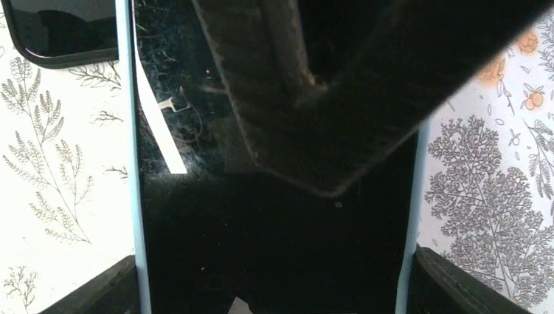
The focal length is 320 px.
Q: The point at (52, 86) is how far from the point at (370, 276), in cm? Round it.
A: ~18 centimeters
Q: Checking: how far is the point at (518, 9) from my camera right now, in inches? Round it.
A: About 1 inch.
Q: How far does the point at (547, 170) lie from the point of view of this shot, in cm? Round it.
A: Roughly 24 centimeters from the viewpoint.
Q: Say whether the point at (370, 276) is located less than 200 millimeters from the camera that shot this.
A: Yes
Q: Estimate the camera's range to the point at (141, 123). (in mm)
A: Maybe 76 millimeters.
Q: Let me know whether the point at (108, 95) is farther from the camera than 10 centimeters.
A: Yes
